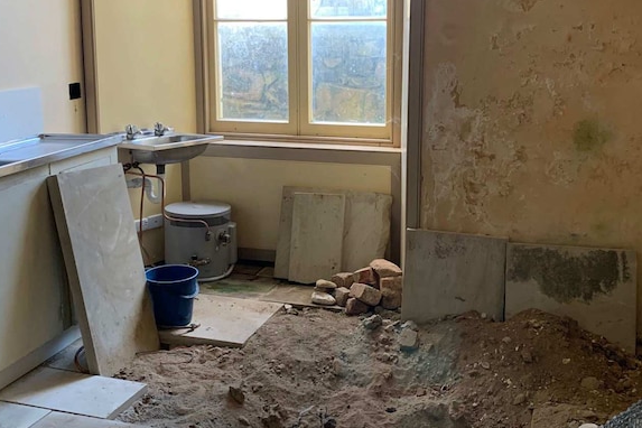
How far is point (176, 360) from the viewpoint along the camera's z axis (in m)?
3.52

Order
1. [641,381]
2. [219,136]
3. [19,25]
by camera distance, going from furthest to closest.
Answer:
[219,136]
[19,25]
[641,381]

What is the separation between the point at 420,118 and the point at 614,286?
111 centimetres

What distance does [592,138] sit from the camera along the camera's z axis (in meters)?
3.31

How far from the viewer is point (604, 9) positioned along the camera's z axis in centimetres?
319

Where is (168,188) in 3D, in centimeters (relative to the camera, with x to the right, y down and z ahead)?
(-95, -16, 484)

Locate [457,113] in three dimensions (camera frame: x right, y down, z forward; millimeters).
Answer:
(613, -451, 3465)

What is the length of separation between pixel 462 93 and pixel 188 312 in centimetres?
166

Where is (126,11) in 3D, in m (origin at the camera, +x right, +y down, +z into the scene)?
(-1.10, -1.14, 4.31)

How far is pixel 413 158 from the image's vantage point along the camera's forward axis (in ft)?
11.7

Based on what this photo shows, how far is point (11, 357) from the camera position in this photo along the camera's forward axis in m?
3.14

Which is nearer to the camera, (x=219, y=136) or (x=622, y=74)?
(x=622, y=74)

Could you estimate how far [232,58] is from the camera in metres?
4.92

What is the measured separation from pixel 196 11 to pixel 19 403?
272cm

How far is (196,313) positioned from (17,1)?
5.76 feet

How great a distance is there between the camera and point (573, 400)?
116 inches

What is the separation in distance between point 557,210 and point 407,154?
28.5 inches

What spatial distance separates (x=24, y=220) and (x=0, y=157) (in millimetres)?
337

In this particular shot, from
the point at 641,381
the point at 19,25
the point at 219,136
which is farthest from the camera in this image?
the point at 219,136

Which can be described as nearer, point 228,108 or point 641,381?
point 641,381

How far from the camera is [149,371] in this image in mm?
3384

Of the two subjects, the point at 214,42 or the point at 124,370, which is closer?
the point at 124,370

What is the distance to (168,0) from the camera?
15.2 ft
